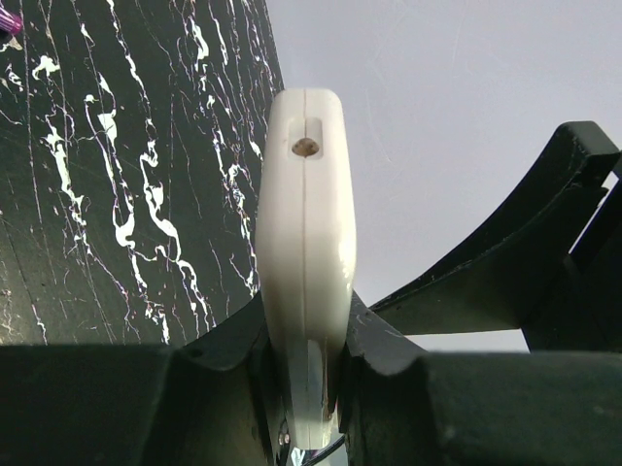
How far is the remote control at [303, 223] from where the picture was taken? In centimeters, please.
6.2 cm

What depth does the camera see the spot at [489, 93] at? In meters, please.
0.625 m

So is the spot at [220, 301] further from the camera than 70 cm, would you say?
no

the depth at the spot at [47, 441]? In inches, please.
1.2 in

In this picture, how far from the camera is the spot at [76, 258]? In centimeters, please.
22.3 cm

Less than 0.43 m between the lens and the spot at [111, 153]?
yes

